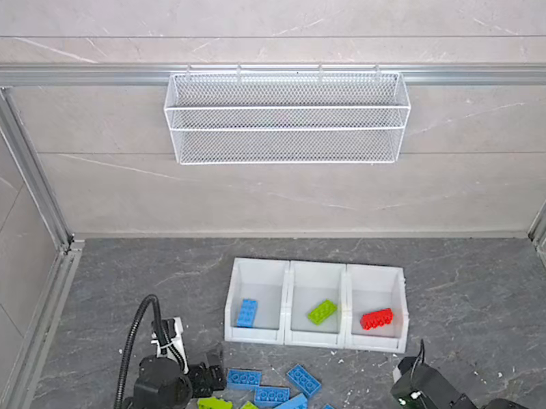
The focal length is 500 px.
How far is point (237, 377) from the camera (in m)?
0.963
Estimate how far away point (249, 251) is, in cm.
121.0
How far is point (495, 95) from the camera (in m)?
0.991
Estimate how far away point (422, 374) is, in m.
0.623
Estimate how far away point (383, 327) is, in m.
1.053
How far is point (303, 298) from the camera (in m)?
1.105
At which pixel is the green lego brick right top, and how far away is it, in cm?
(320, 313), 107.8 cm
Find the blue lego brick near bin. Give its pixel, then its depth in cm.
(247, 313), 106.9 cm
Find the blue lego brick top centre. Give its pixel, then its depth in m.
(308, 383), 0.958 m
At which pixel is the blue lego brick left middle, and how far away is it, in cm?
(236, 379), 96.3 cm
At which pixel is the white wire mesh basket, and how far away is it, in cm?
(320, 110), 92.5 cm
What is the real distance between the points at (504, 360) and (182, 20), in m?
0.895
